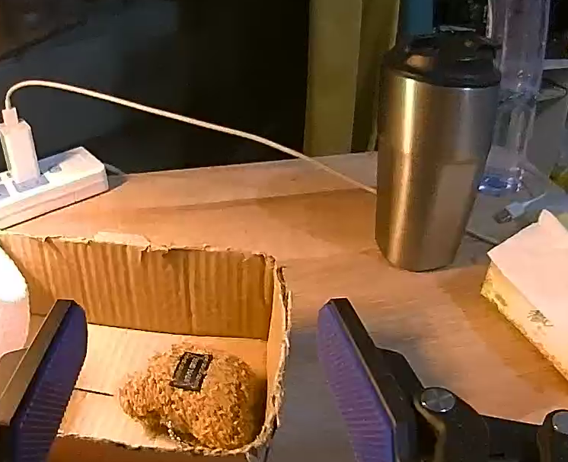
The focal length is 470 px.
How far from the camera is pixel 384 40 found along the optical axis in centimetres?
87.7

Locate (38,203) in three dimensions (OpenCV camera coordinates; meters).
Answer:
(-0.231, -0.023, 0.400)

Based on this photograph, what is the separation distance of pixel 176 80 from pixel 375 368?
846 millimetres

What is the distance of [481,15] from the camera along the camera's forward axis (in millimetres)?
1299

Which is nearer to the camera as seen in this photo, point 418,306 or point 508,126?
point 418,306

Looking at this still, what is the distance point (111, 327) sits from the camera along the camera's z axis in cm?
29.6

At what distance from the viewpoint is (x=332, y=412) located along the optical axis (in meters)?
0.256

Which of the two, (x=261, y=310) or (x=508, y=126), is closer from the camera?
(x=261, y=310)

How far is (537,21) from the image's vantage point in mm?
350

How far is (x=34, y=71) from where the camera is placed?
2.166 ft

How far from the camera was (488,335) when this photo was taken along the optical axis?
0.301 m

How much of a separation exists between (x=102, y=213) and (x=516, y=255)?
35.4 cm

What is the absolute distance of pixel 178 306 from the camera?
0.284m

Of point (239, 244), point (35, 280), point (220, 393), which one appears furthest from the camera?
point (239, 244)

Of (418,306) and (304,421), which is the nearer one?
(304,421)

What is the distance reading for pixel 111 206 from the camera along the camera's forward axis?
0.426 meters

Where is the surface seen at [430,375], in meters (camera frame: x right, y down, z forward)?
(0.094, 0.091, 0.277)

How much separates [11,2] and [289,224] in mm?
574

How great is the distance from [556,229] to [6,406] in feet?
1.074

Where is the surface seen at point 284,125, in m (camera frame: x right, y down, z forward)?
(0.003, -0.230, 1.014)

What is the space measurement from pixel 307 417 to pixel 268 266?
90 mm

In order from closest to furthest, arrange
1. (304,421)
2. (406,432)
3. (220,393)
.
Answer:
(406,432), (220,393), (304,421)

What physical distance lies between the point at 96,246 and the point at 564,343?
0.298 metres
